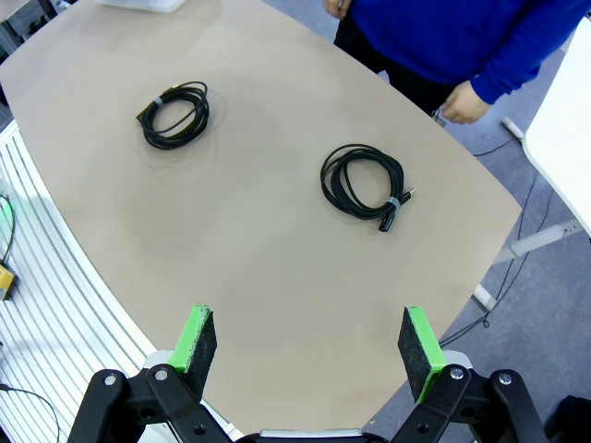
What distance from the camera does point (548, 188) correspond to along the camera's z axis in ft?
5.016

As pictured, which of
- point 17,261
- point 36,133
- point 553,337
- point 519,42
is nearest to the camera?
point 519,42

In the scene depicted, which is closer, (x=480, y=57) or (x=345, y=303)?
(x=345, y=303)

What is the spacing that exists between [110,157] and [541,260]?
6.094ft

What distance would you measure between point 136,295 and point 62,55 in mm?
625

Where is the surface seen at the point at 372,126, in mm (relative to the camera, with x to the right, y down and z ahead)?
(132, -176, 550)

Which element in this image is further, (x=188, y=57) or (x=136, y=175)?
(x=188, y=57)

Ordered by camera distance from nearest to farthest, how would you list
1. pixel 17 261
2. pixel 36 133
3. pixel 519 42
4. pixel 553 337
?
pixel 519 42 → pixel 36 133 → pixel 17 261 → pixel 553 337

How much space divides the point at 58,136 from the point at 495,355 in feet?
5.746

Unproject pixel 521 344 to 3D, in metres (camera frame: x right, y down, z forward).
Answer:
(1.087, 0.559, 1.285)

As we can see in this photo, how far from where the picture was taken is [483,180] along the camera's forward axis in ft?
1.754

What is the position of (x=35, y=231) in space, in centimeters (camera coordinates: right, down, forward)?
(-60.8, 0.5, 61.2)

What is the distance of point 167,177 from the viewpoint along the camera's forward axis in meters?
0.507

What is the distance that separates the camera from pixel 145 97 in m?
0.550

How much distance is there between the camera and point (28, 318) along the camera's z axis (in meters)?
0.557

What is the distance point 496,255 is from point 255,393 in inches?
17.47

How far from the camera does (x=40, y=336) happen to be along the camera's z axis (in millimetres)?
549

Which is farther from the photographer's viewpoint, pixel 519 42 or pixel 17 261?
pixel 17 261

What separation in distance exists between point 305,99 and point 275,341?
0.403 metres

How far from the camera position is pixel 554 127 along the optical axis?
599 millimetres

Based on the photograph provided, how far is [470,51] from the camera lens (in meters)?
0.554

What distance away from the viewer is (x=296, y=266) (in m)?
0.478

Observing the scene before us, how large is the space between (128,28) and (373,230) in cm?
69.8
